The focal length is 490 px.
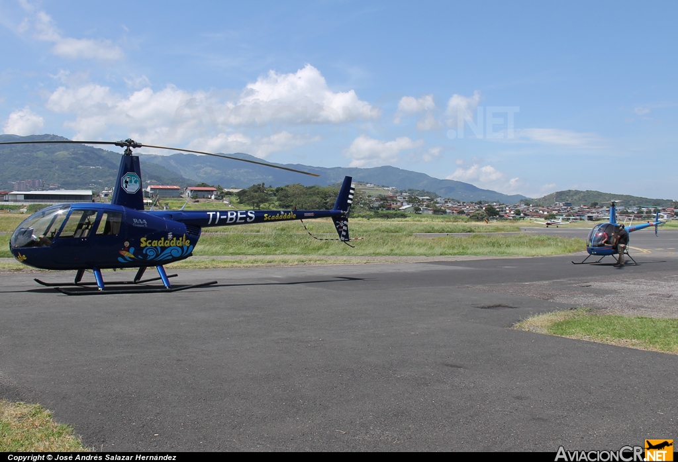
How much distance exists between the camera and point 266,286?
16094 mm

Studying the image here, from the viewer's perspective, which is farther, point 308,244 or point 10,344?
point 308,244

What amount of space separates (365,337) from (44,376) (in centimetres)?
522

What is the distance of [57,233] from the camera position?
1284cm

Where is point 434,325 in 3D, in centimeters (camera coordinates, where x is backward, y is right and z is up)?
(-1054, 203, -203)

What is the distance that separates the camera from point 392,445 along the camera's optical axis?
4664mm

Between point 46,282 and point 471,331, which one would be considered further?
point 46,282

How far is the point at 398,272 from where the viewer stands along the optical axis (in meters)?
21.6

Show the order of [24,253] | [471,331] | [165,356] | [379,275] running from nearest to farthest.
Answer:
[165,356] → [471,331] → [24,253] → [379,275]

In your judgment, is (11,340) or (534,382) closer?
(534,382)

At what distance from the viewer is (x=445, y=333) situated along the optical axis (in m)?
9.80

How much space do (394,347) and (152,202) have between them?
36.9ft

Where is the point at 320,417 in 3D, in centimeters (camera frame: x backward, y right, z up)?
(-531, -20, -201)

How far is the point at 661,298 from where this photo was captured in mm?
15297

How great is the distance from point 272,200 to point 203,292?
124ft

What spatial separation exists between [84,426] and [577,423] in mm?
5101

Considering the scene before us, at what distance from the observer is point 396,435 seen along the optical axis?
4.89 metres

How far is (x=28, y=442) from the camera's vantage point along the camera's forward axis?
176 inches

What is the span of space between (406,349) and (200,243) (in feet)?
83.9

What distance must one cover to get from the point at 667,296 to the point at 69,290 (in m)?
17.7

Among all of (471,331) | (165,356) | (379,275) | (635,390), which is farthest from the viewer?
(379,275)

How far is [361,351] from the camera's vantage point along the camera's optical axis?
8.22m

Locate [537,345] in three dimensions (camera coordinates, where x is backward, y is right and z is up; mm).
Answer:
(-8852, 3557, -2049)
